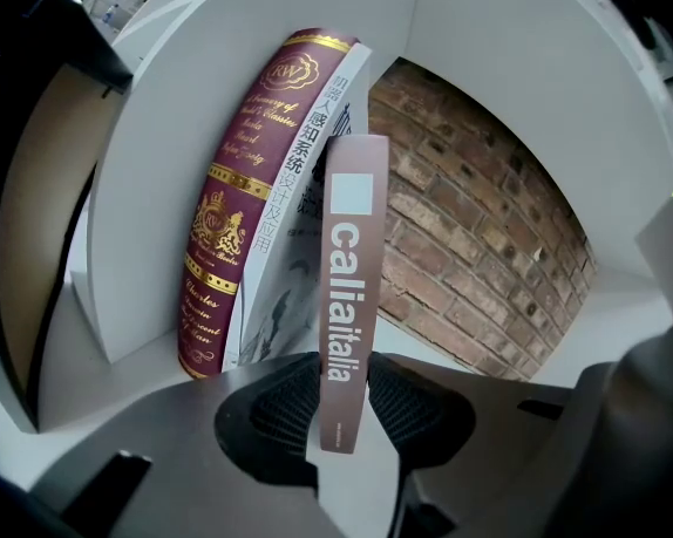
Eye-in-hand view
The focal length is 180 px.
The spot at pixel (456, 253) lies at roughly 12.2 inches from the camera.
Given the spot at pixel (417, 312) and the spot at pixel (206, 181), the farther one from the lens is the spot at pixel (417, 312).
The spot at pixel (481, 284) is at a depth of 12.3 inches.
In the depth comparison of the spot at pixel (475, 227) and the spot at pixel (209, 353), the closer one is the spot at pixel (209, 353).
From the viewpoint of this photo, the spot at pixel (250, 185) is 3.2 inches away.
